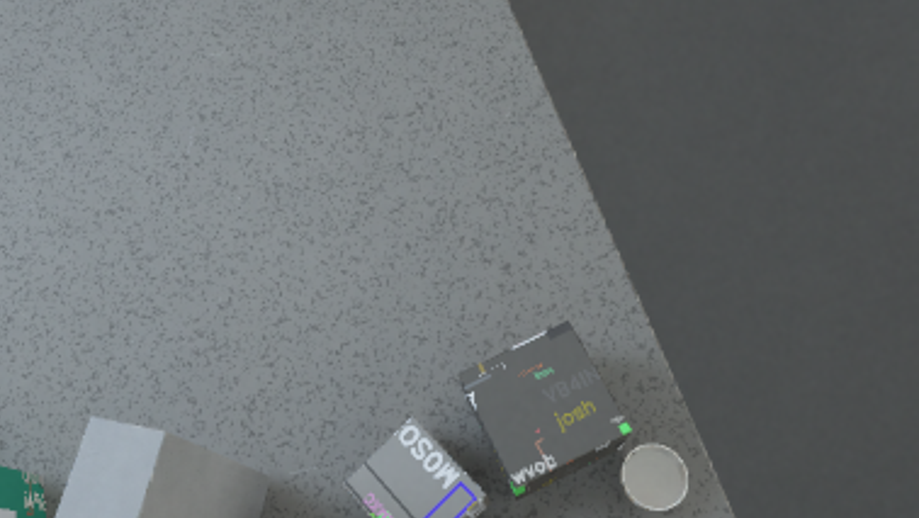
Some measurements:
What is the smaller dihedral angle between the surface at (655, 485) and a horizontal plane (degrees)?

Approximately 0°.

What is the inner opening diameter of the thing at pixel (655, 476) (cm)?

Approximately 3.5 cm.

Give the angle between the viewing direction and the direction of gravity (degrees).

Approximately 22°.

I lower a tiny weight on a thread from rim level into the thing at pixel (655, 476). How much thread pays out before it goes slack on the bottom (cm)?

Approximately 1.3 cm.

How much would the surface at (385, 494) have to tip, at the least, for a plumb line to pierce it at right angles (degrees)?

Approximately 0°.

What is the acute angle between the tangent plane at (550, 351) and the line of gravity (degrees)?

Approximately 90°.

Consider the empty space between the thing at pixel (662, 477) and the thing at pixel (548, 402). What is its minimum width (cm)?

Approximately 0.6 cm.

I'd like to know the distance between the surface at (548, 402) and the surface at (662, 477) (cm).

Approximately 9.5 cm.

